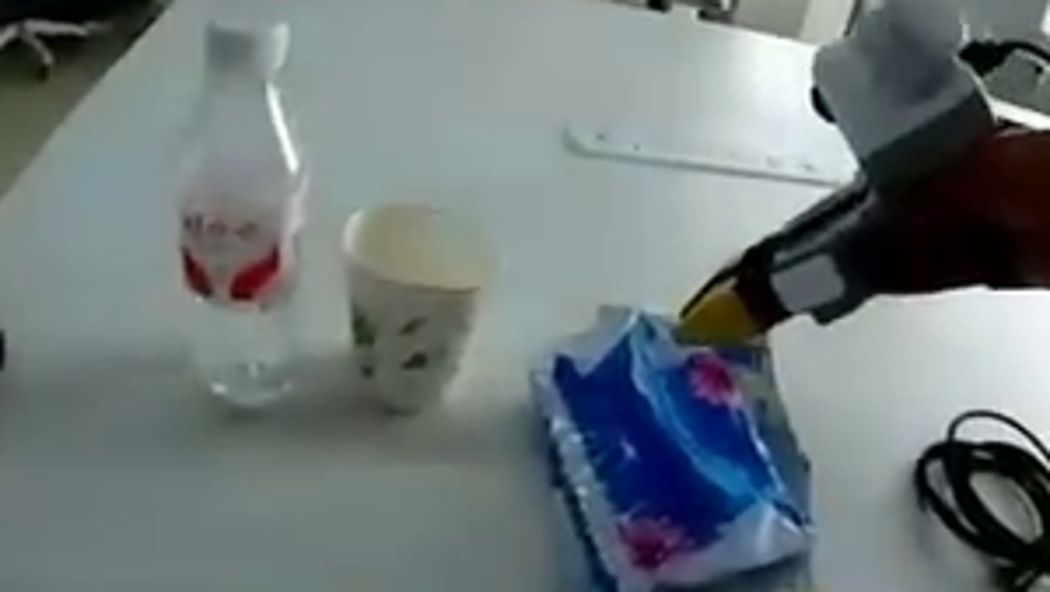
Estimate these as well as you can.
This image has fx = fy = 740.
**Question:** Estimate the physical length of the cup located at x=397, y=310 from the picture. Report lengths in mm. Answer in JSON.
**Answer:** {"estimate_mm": 94}

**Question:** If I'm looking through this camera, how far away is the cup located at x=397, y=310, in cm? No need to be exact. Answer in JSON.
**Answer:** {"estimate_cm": 31}

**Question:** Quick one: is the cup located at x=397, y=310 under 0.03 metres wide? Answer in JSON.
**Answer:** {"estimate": false}

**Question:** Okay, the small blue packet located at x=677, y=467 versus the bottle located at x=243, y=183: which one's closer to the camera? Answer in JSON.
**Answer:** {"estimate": "bottle"}

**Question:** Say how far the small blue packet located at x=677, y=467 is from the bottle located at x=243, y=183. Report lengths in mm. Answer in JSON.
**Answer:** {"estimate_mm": 209}

